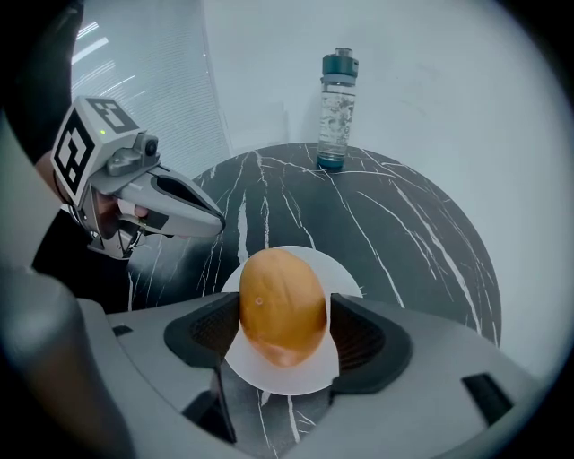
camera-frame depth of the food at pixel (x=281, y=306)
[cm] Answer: Roughly 7.1 cm from the viewpoint.
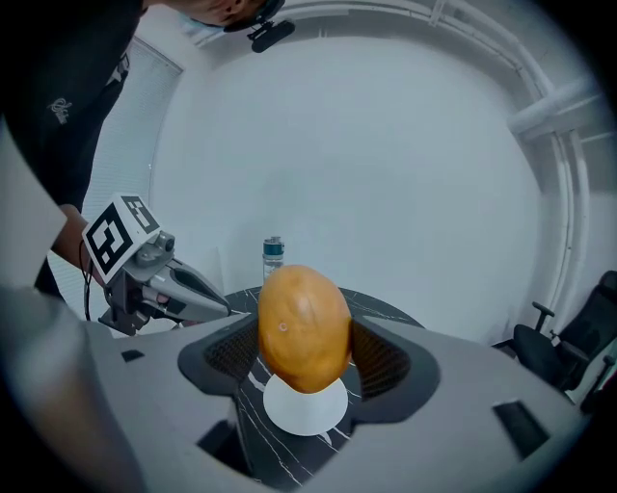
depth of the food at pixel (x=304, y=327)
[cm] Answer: Roughly 7.3 cm from the viewpoint.
